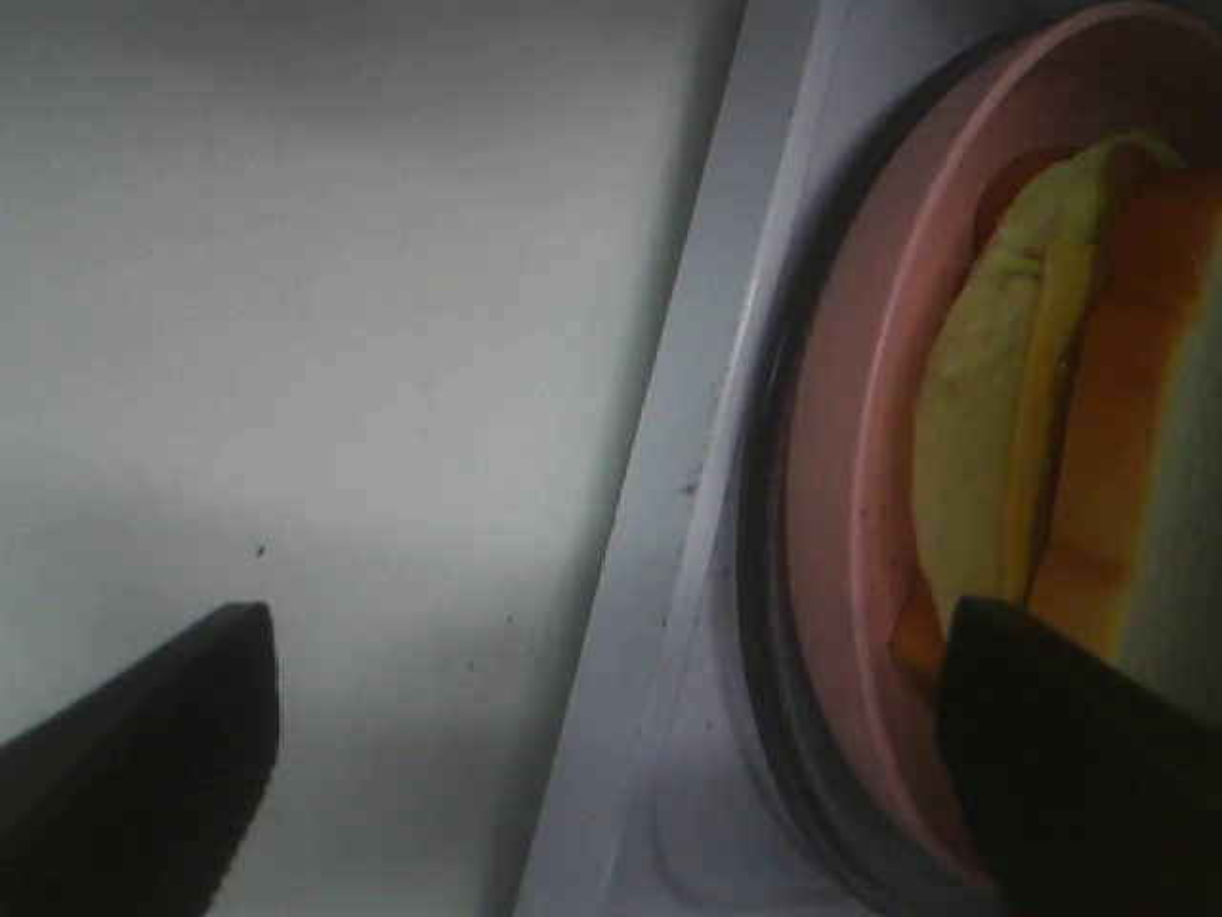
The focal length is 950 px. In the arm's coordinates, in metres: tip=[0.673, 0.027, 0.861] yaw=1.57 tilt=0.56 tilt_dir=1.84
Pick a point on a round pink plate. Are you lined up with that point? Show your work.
Round pink plate: at (839, 478)
Spot straight below the gripper: (346, 468)
Offset right in the image ≈ 0.071 m
Offset up in the image ≈ 0.007 m
Image right, in the arm's axes = (cos(yaw), sin(yaw)) = (cos(1.57), sin(1.57)) = (0.001, 1.000)
Image up, in the arm's axes = (-sin(yaw), cos(yaw)) = (-1.000, 0.001)
Move = offset right · image right + offset up · image up = 0.071 · (0.001, 1.000) + 0.007 · (-1.000, 0.001) = (-0.007, 0.071) m
Target = tip + move = (0.673, 0.027) + (-0.007, 0.071) = (0.666, 0.098) m
Distance to move = √((-0.007)² + 0.071²) = 0.071 m
Lined up (within 0.02 m)? 0.071 ≥ 0.02, so no
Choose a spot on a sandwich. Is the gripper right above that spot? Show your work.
Sandwich: at (1033, 438)
Spot straight below the gripper: (346, 468)
Offset right in the image ≈ 0.136 m
Offset up in the image ≈ 0.006 m
Image right, in the arm's axes = (cos(yaw), sin(yaw)) = (cos(1.57), sin(1.57)) = (0.001, 1.000)
Image up, in the arm's axes = (-sin(yaw), cos(yaw)) = (-1.000, 0.001)
Move = offset right · image right + offset up · image up = 0.136 · (0.001, 1.000) + 0.006 · (-1.000, 0.001) = (-0.006, 0.136) m
Target = tip + move = (0.673, 0.027) + (-0.006, 0.136) = (0.667, 0.163) m
Distance to move = √((-0.006)² + 0.136²) = 0.136 m
Lined up (within 0.02 m)? 0.136 ≥ 0.02, so no
